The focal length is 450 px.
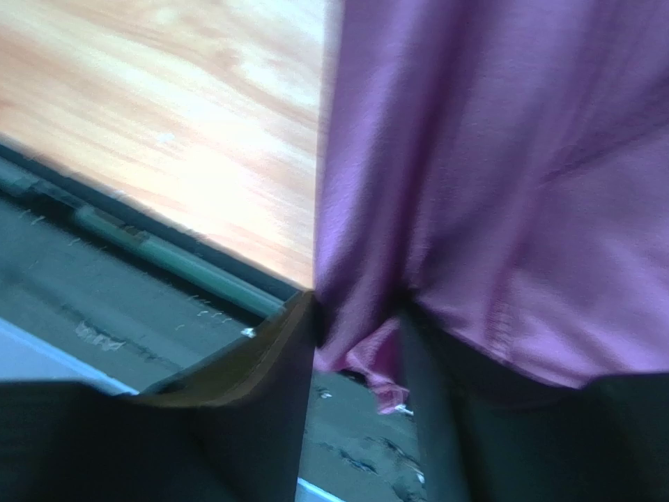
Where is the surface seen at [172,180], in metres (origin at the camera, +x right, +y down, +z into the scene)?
(-0.052, -0.023, 0.150)

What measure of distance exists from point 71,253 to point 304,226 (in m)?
0.12

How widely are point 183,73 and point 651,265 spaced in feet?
0.46

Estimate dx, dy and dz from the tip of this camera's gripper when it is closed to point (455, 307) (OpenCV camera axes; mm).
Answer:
(30, 2, -2)

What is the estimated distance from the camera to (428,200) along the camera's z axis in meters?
0.13

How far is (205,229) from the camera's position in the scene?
159 millimetres

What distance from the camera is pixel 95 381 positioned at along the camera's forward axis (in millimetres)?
277

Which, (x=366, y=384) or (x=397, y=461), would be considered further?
(x=397, y=461)

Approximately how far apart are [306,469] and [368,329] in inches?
5.35

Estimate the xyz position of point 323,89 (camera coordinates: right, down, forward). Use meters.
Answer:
(-0.003, -0.039, 0.110)

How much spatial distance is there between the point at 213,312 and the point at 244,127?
0.09m

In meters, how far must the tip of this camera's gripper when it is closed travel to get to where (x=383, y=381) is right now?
0.04

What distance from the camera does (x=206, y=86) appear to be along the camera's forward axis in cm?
12.1

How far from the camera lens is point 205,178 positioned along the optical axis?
0.470ft

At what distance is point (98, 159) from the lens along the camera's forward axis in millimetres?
157

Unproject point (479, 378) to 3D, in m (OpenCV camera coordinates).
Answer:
(0.025, 0.022, 0.075)

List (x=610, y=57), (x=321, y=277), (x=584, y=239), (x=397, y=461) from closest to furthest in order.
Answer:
(x=610, y=57)
(x=584, y=239)
(x=321, y=277)
(x=397, y=461)

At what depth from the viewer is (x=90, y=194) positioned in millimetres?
172

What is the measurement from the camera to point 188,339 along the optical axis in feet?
0.69

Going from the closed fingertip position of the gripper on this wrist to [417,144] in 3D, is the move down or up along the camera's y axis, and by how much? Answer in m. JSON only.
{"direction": "up", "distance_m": 0.044}

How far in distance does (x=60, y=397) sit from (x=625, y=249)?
134 mm

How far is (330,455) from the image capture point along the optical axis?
231mm

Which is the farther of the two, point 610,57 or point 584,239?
point 584,239

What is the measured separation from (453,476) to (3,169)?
198 mm

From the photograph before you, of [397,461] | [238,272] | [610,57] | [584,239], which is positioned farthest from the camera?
[397,461]

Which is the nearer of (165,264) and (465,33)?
(465,33)

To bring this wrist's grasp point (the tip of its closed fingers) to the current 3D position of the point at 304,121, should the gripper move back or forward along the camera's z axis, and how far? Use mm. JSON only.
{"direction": "back", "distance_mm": 33}
